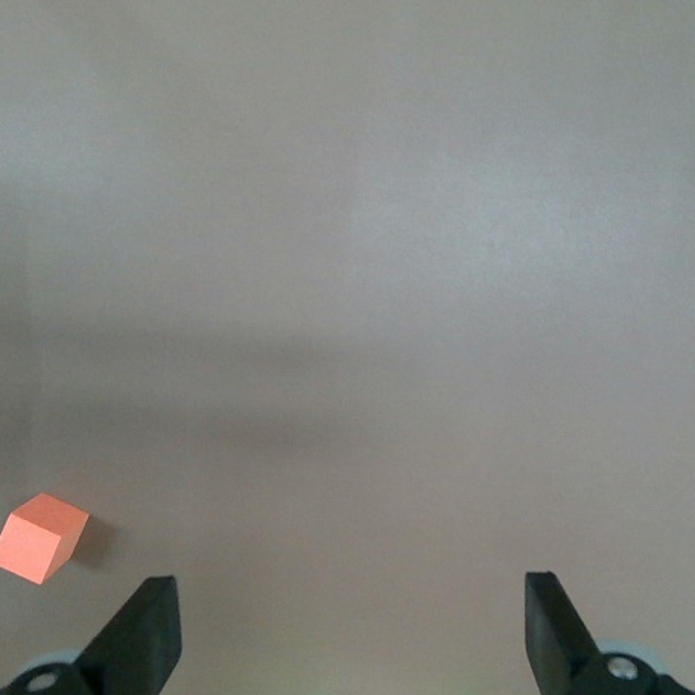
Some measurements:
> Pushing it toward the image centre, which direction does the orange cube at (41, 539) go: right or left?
right
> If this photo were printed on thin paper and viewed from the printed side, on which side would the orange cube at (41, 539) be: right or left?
left
